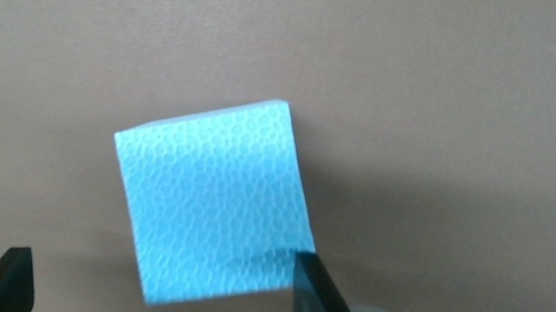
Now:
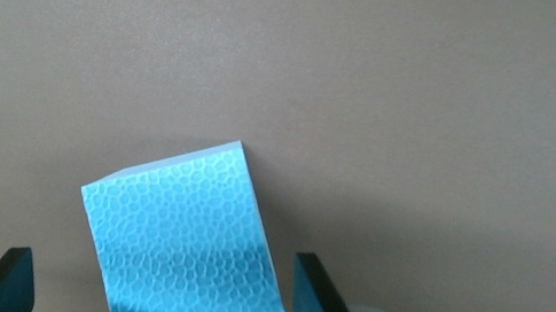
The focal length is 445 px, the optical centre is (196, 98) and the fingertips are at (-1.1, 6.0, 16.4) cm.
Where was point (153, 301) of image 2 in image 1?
[184, 254]
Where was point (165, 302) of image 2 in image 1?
[196, 256]
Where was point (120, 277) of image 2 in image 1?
[152, 228]
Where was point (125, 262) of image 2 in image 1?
[157, 213]
